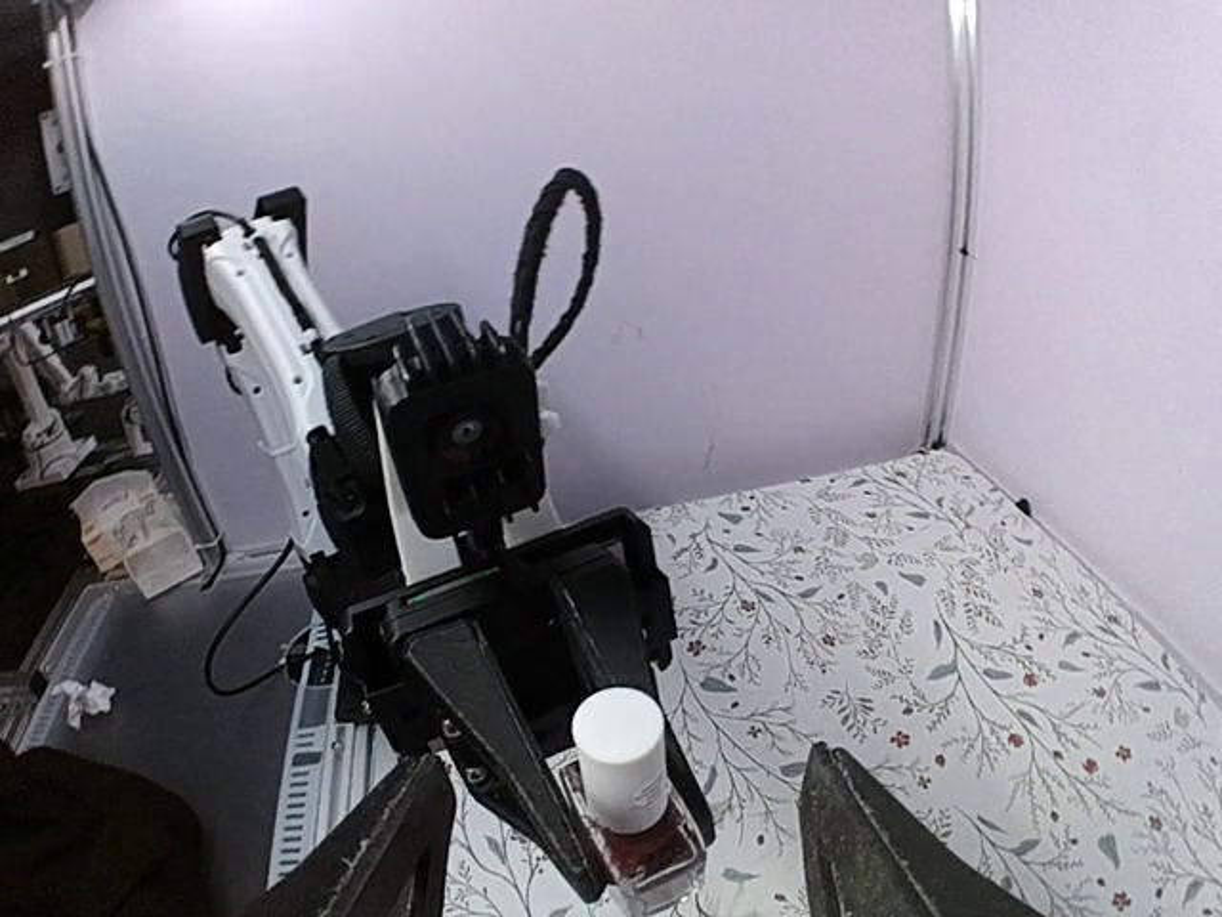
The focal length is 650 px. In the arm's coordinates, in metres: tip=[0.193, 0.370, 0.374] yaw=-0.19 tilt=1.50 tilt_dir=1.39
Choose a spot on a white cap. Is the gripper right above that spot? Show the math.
White cap: pixel (617, 721)
Where the gripper would land: (638, 883)
Gap right in the image ≈ 0.000 m
Gap up in the image ≈ 0.012 m
Image right, in the arm's axes = (cos(yaw), sin(yaw)) = (cos(-0.19), sin(-0.19)) = (0.982, -0.189)
Image up, in the arm's axes = (-sin(yaw), cos(yaw)) = (0.189, 0.982)
Move = gap right * image right + gap up * image up = 0.000 * (0.982, -0.189) + 0.012 * (0.189, 0.982) = (0.002, 0.012) m
New position = tip + move = (0.193, 0.370) + (0.002, 0.012) = (0.195, 0.382) m
Length of the move = sqrt(0.002^2 + 0.012^2) = 0.012 m
Lined up (within 0.02 m)? 0.012 < 0.02, so yes
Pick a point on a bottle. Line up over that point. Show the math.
Bottle: pixel (642, 830)
Where the gripper would land: (638, 883)
Gap right in the image ≈ 0.002 m
Gap up in the image ≈ 0.010 m
Image right, in the arm's axes = (cos(yaw), sin(yaw)) = (cos(-0.19), sin(-0.19)) = (0.982, -0.189)
Image up, in the arm's axes = (-sin(yaw), cos(yaw)) = (0.189, 0.982)
Move = gap right * image right + gap up * image up = 0.002 * (0.982, -0.189) + 0.010 * (0.189, 0.982) = (0.004, 0.009) m
New position = tip + move = (0.193, 0.370) + (0.004, 0.009) = (0.197, 0.379) m
Length of the move = sqrt(0.004^2 + 0.009^2) = 0.010 m
Lined up already (within 0.02 m)? 0.010 < 0.02, so yes
